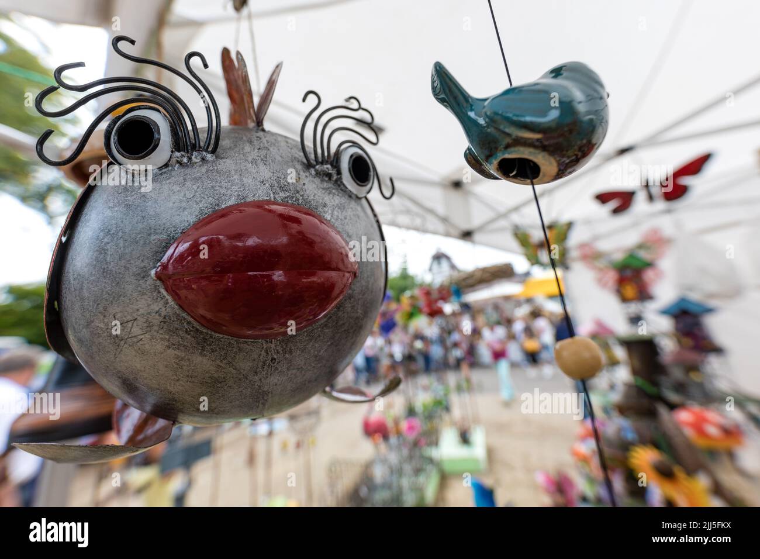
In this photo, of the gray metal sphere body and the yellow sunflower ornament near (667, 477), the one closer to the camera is the gray metal sphere body.
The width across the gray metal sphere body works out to 11in.
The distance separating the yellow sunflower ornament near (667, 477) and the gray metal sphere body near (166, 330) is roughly 47in.
